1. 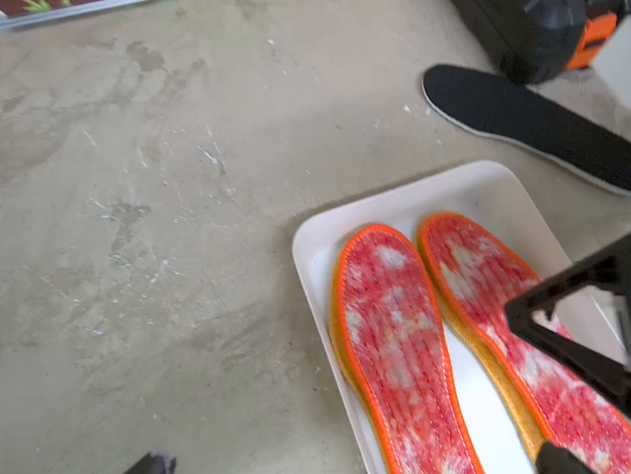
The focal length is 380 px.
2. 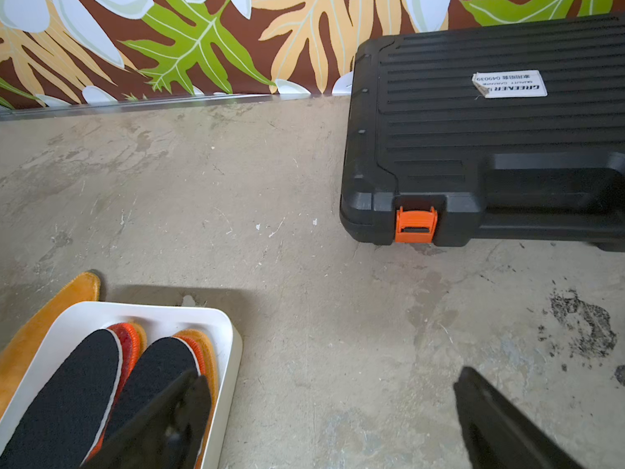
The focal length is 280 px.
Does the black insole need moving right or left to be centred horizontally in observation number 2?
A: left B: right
B
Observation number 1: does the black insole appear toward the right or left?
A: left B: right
B
